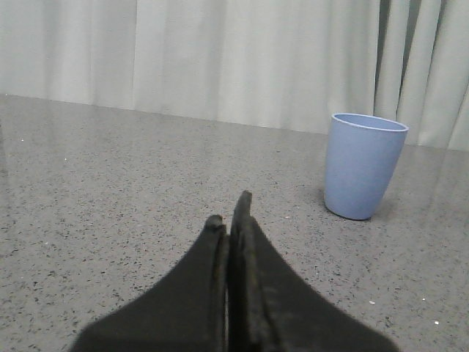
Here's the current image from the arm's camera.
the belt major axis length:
not in the image
blue cup pixel:
column 363, row 166
